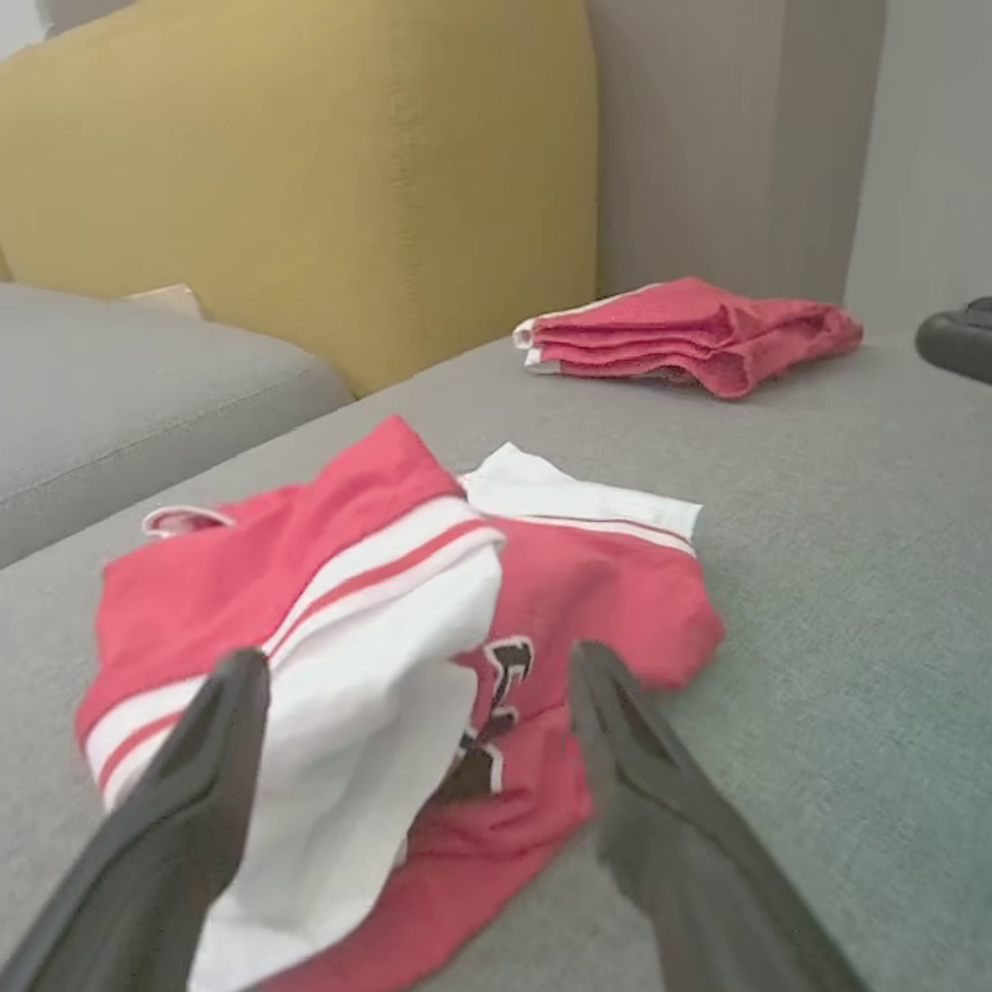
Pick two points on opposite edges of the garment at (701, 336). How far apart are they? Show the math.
Actual size ≈ 17.1 cm
Edge pixels: (546, 315), (829, 355)
Size in the image = sqrt((829 - 546)^2 + (355 - 315)^2) = 286 px
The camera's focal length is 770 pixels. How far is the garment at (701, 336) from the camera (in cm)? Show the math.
Depth = focal length * actual size / size in the image = 770 * 17.1 / 286 = 46.0 cm
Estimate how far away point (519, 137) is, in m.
0.719
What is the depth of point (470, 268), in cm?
73.4
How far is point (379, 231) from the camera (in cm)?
70.2
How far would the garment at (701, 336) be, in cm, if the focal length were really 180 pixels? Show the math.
Depth = focal length * actual size / size in the image = 180 * 17.1 / 286 = 10.8 cm
